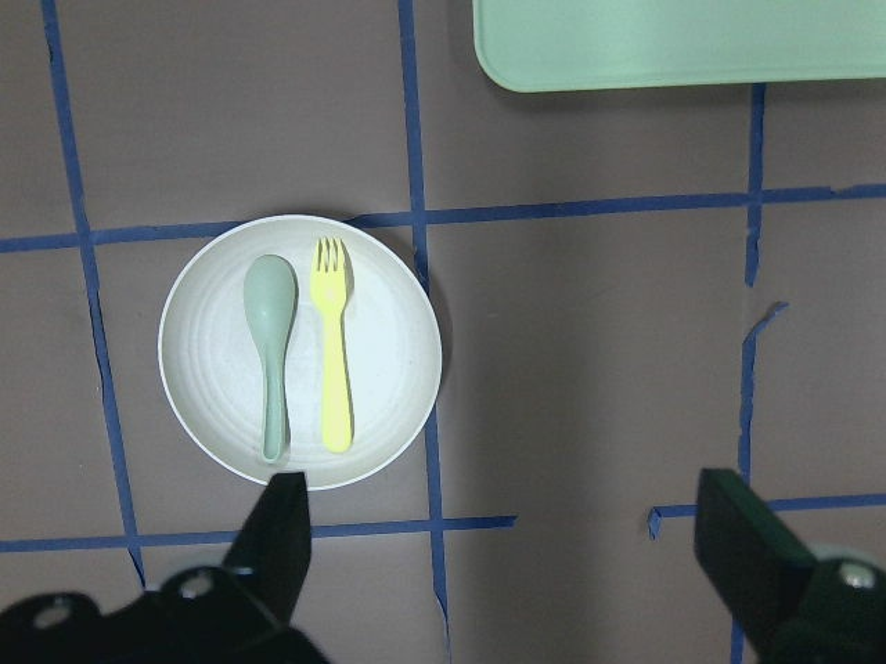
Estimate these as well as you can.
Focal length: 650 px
- In this picture, the plate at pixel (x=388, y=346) is left of the gripper or right?
(a) right
(b) left
- b
- Along the gripper's pointing direction, how far is the fingertip plane from the plate?
(a) 334.2 centimeters
(b) 152.5 centimeters
(c) 69.6 centimeters
(d) 31.7 centimeters
- d
